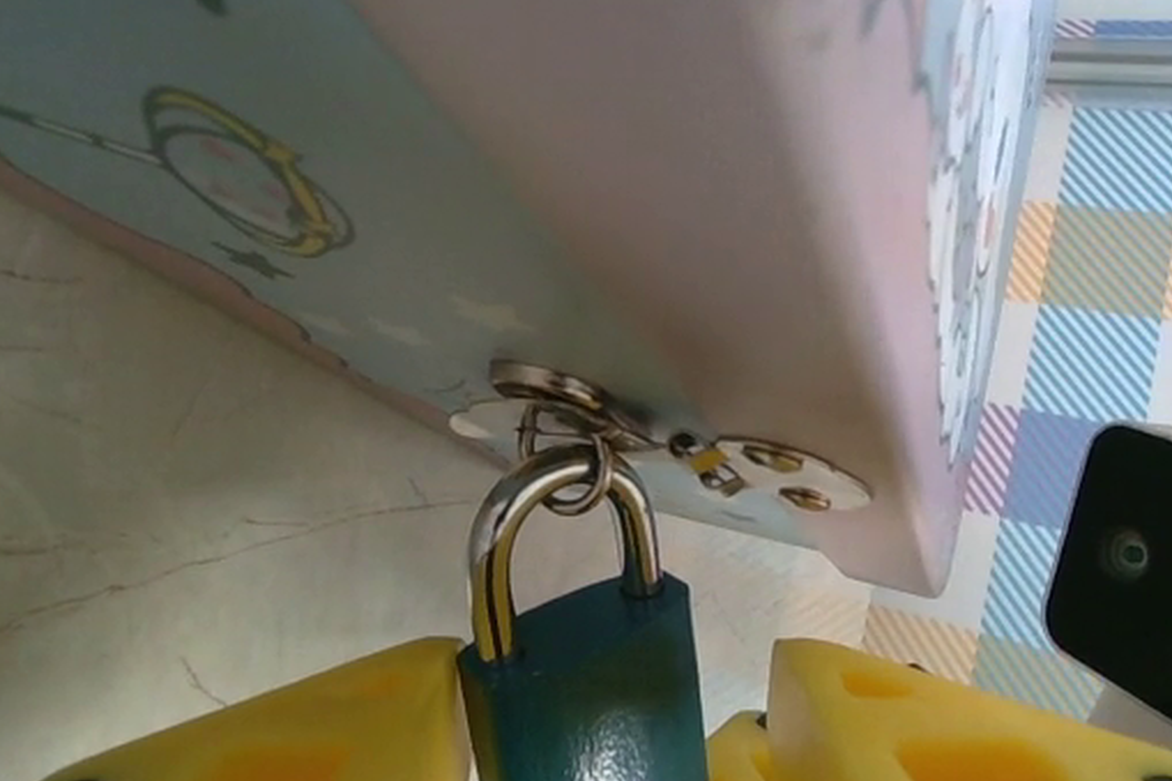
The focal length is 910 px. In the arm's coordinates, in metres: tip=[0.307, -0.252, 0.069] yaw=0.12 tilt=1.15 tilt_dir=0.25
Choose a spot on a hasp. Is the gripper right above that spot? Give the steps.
Hasp: pixel (685, 445)
Going straight down, the gripper lands at: (620, 686)
Error right in the picture: about 0.019 m
Error up in the picture: about 0.019 m
Picture right, in the arm's axes = (cos(yaw), sin(yaw)) = (cos(0.12), sin(0.12)) = (0.993, 0.120)
Picture up, in the arm's axes = (-sin(yaw), cos(yaw)) = (-0.120, 0.993)
Move = error right * picture right + error up * picture up = 0.019 * (0.993, 0.120) + 0.019 * (-0.120, 0.993) = (0.017, 0.021) m
Target = tip + move = (0.307, -0.252) + (0.017, 0.021) = (0.324, -0.231) m
Length of the move = sqrt(0.017^2 + 0.021^2) = 0.027 m
Lined up (within 0.02 m)? 0.027 >= 0.02, so no
